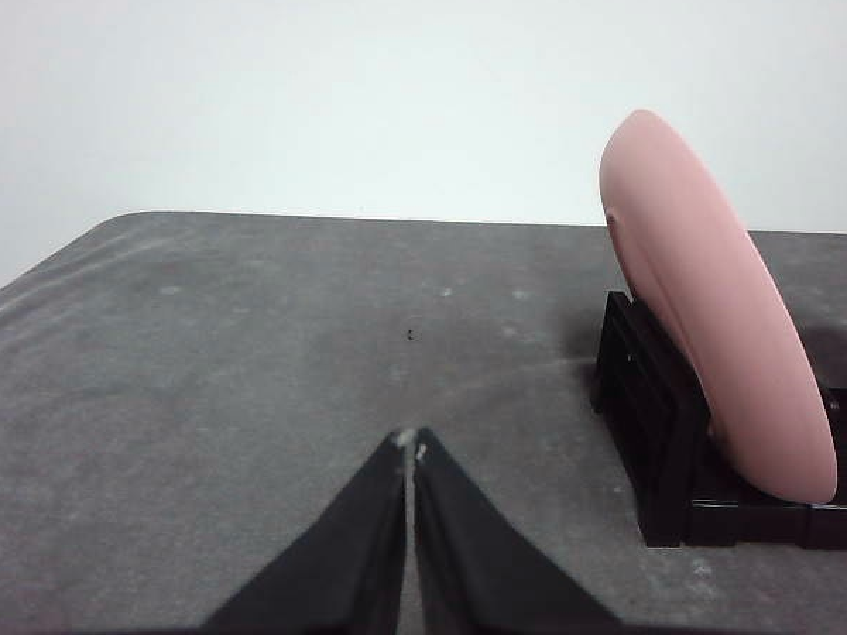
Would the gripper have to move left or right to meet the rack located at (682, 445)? For the rack located at (682, 445), it's right.
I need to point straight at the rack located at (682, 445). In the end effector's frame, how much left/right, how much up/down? You'd move 4.6 in right and 3.5 in down.
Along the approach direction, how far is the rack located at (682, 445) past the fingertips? Approx. 5.3 in.
